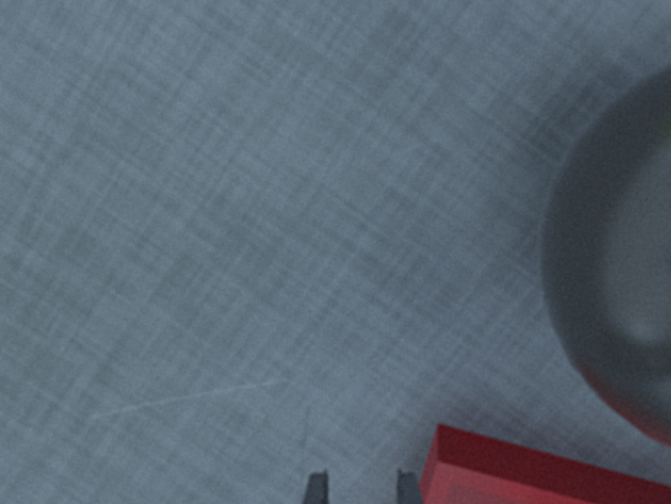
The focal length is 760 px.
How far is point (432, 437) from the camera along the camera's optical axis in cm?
17.3

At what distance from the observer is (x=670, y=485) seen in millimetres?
169

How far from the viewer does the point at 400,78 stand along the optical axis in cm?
15.1

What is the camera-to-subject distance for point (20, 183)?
0.552ft

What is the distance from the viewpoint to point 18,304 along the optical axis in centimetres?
17.6

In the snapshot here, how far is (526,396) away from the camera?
167 mm

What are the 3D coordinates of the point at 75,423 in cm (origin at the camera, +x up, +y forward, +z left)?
(-4.0, 18.3, 6.1)

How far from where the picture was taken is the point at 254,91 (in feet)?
0.51

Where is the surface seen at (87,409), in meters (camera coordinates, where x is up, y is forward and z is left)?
(-0.036, 0.182, 0.057)

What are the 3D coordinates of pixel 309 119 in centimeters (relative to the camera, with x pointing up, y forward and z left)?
(2.7, 15.6, 0.5)

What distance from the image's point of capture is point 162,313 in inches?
6.79

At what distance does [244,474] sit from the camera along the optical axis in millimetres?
182
